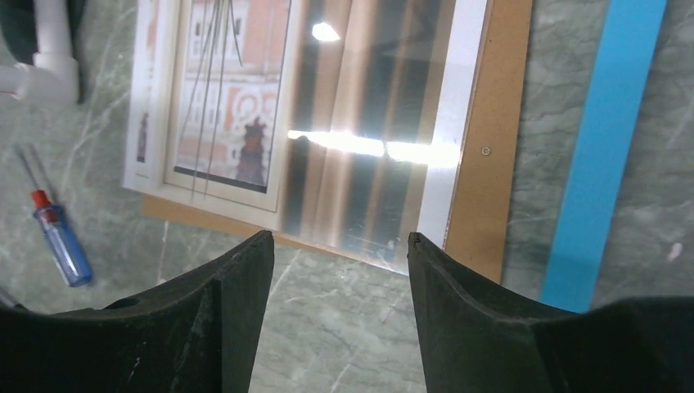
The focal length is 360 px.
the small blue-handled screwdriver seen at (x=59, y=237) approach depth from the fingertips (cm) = 12.1
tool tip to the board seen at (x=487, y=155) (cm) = 9.8
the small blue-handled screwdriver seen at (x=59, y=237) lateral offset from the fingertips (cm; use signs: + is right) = -30.5
